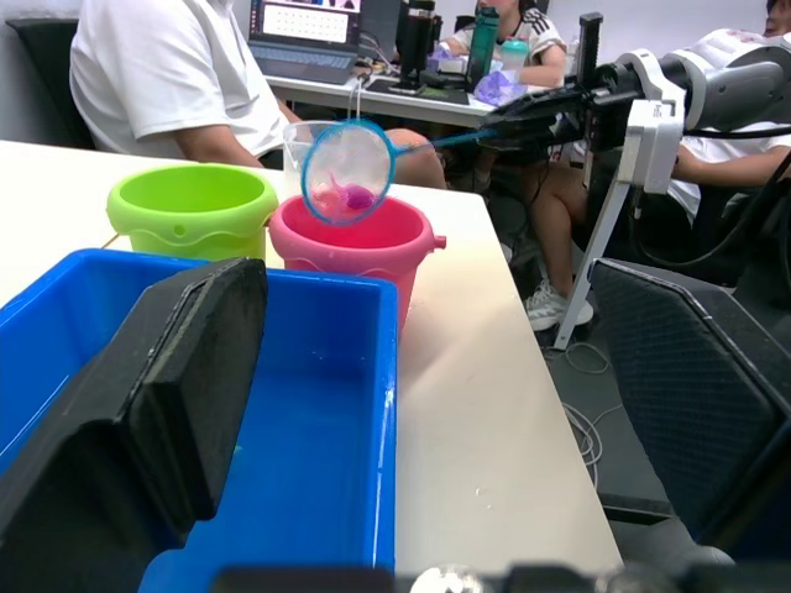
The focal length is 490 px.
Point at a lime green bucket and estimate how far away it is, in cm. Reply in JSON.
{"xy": [174, 194], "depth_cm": 37.5}
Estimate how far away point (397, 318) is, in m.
0.260
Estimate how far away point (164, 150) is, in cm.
82.8
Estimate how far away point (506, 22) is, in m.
1.491
